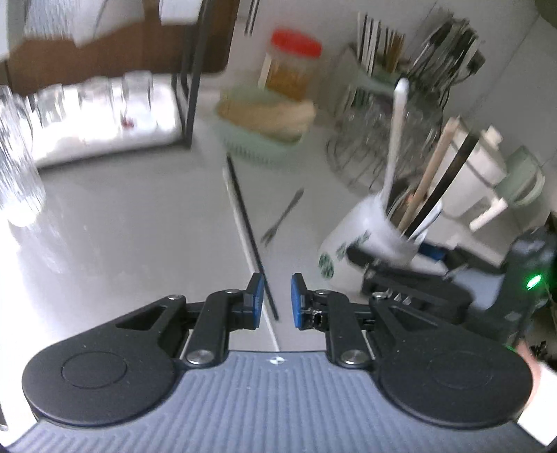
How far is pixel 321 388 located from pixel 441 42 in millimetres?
718

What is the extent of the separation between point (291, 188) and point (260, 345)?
22.6 centimetres

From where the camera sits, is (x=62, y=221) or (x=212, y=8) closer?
(x=212, y=8)

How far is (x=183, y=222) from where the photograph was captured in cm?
29.9

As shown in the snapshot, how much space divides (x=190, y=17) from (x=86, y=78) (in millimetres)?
183

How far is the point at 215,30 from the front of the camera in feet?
0.980

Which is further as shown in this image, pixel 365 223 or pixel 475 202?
pixel 475 202

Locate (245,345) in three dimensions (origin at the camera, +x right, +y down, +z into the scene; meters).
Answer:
(-0.033, 0.128, 0.245)

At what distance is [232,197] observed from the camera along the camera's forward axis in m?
0.341

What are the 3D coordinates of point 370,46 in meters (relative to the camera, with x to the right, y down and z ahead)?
(0.166, -0.313, 0.374)

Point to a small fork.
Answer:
(284,216)

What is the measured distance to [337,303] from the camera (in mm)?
91

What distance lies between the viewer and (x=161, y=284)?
25.0 centimetres

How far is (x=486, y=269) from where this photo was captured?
19.3 cm

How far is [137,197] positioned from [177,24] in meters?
0.237

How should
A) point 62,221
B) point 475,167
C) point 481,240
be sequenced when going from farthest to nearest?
point 481,240 > point 475,167 > point 62,221

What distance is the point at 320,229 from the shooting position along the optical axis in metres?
0.361

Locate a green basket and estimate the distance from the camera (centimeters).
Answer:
[257, 138], 33.1 centimeters

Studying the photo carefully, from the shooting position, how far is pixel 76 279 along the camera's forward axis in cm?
21.4
